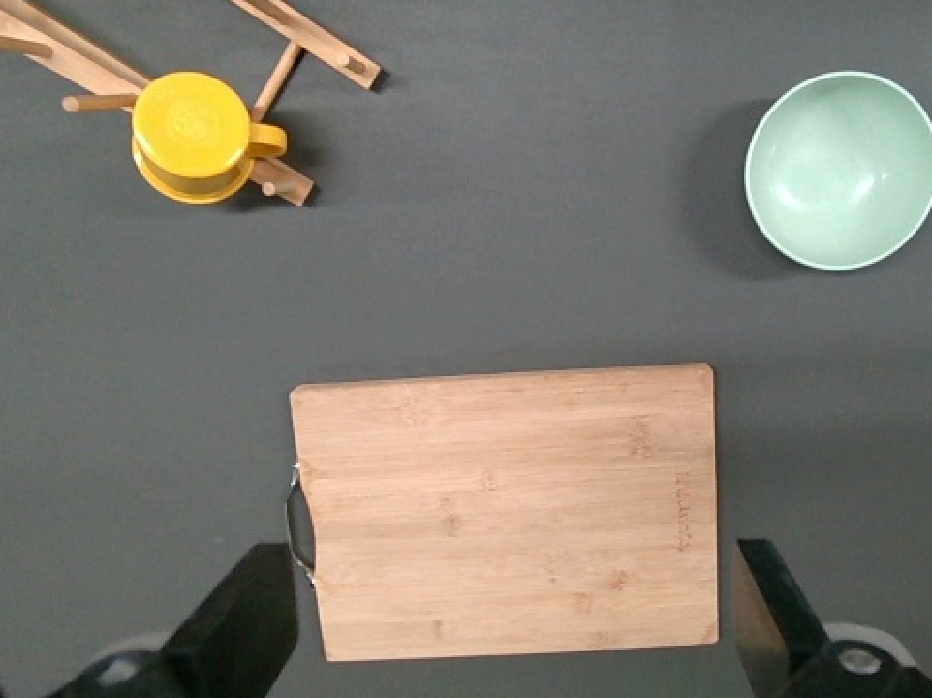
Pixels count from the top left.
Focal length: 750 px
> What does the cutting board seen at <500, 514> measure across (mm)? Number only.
324
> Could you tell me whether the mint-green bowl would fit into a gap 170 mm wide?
Yes.
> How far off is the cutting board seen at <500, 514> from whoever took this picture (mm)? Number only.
604
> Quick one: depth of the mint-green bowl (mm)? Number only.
552
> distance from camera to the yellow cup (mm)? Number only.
460
